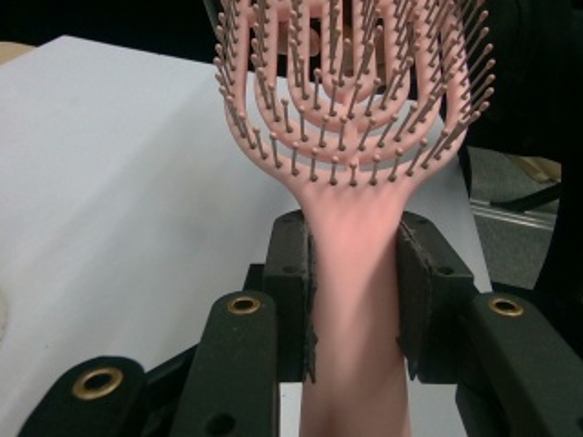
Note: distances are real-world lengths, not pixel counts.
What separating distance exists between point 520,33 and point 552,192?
1319 mm

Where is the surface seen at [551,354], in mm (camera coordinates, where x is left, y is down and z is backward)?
(-39, 20, -56)

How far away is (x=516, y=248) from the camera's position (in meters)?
1.241

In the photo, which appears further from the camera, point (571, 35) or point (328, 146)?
point (571, 35)

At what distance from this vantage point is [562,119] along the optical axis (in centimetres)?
29.8

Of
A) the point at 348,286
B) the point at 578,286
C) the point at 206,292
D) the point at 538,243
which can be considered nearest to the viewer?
the point at 348,286

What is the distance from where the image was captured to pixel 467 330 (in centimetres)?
7.0

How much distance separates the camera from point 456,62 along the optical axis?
9.2 cm

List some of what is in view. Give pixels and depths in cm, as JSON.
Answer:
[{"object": "brush", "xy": [352, 137], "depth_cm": 9.1}]

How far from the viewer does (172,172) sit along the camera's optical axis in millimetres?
339

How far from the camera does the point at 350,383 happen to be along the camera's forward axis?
8.8 cm

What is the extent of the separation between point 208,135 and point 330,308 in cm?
32.5

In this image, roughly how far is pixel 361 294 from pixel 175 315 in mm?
173

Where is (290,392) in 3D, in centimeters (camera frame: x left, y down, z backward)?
(0.0, 9.1, -20.8)

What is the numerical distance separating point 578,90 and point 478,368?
30.8cm

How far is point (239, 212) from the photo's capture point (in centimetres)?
30.9

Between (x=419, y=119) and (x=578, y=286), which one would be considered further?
(x=578, y=286)

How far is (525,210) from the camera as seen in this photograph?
1.363 metres
